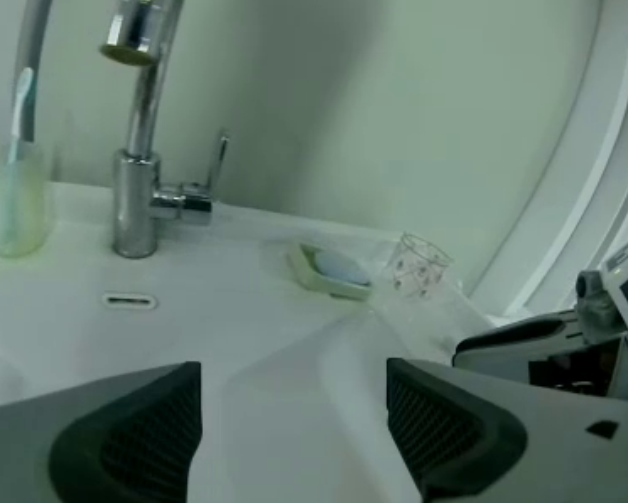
> how far behind point [326, 26], depth-wise, is point [451, 108]?
~17.6 cm
> Work out how far the faucet near [144, 95] is from the camera's viewpoint.
~15.9 cm
> Find the distance between point [146, 375] and the camera.
~6.6 cm
> How far from the faucet near [144, 95] is point [326, 26]?
~35.0 cm
